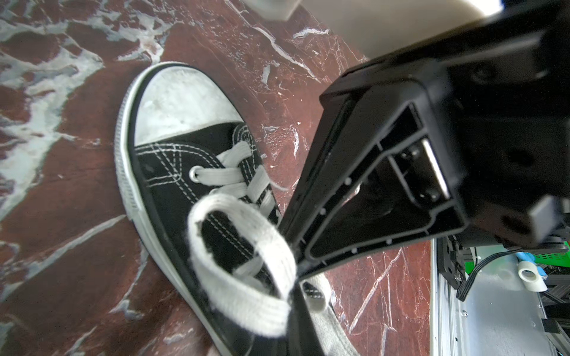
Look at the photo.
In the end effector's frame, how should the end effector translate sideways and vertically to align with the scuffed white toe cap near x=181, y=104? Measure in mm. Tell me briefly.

Go 63 millimeters left and 70 millimeters up.

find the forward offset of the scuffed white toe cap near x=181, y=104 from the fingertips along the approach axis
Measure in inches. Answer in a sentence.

The remaining forward travel before the fingers are even with the scuffed white toe cap near x=181, y=104 is 2.6 inches.

